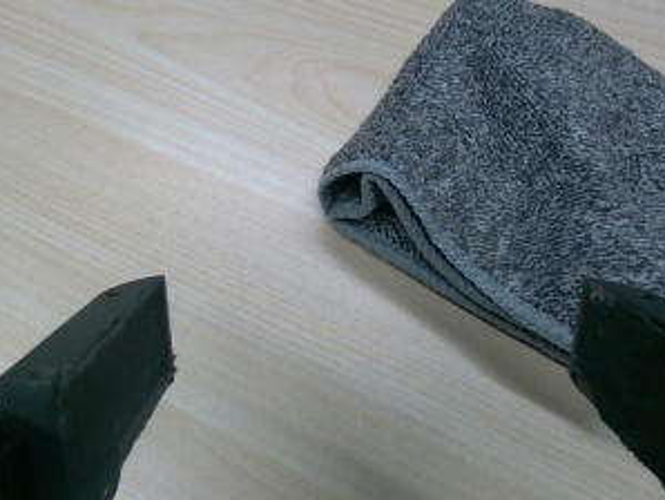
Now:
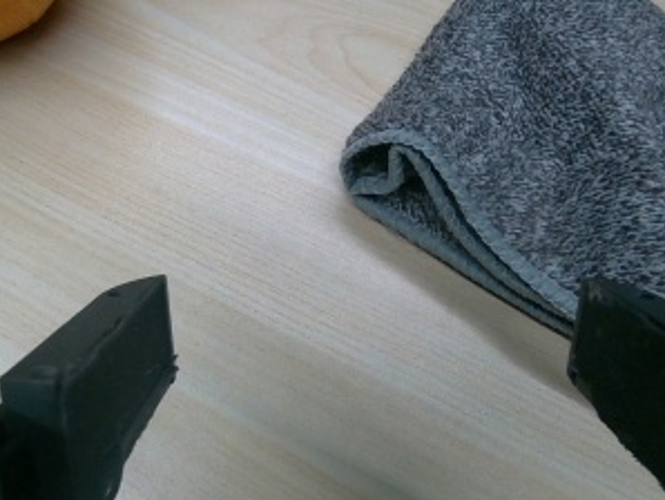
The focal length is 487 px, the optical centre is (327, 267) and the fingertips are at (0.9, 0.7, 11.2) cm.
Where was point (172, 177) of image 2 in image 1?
[165, 206]
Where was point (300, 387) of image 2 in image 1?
[283, 399]
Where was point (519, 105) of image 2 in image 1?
[485, 131]
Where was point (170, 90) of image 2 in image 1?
[163, 125]
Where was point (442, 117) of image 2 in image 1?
[410, 146]
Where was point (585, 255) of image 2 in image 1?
[544, 270]
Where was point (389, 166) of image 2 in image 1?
[362, 192]
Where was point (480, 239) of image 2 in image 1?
[446, 258]
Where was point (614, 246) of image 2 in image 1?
[569, 262]
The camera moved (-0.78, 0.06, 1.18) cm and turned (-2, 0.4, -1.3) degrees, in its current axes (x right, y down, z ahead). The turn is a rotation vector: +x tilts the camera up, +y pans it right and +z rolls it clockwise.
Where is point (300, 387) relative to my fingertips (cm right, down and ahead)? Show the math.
Same point in image 1: (283, 399)
Lens distortion: small
Without the rotation = (283, 399) rotated by (2, -0.4, 1.3) degrees = (277, 380)
Shift in x = 277 - 300 = -23 px
Pixels from centre = 277 - 327 = -50 px
Depth = (focal length × move right - pixels from centre × move ahead) / shift = (487 × (-0.78) - (-50) × 1.18) / (-23) = (-379.86 - (-59)) / (-23) = -320.86 / (-23) = 14.0 cm
Right of the camera = (x - centre x) × depth / focal length = (300 - 327) × 14.0 / 487 = -0.8 cm
Down from the camera = (y - centre y) × depth / focal length = (387 - 267) × 14.0 / 487 = 3.4 cm
From the fingertips = (right, down, depth) - fingertips = (-0.8, 3.4, 14.0) - (0.9, 0.7, 11.2) = (-1.7, 2.7, 2.8) cm
Between the fingers? no
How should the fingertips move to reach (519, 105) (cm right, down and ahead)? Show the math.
Same point in image 1: (485, 131)
Lens distortion: small
Without the rotation = (485, 131) rotated by (2, -0.4, 1.3) degrees = (486, 116)
Shift in x = 486 - 519 = -33 px
Pixels from centre = 486 - 327 = 159 px
Depth = (focal length × move right - pixels from centre × move ahead) / shift = (487 × (-0.78) - 159 × 1.18) / (-33) = (-379.86 - 187.62) / (-33) = -567.48 / (-33) = 17.2 cm
Right of the camera = (x - centre x) × depth / focal length = (519 - 327) × 17.2 / 487 = 6.8 cm
Down from the camera = (y - centre y) × depth / focal length = (105 - 267) × 17.2 / 487 = -5.7 cm
From the fingertips = (right, down, depth) - fingertips = (6.8, -5.7, 17.2) - (0.9, 0.7, 11.2) = (5.9, -6.4, 6.0) cm
Between the fingers? no
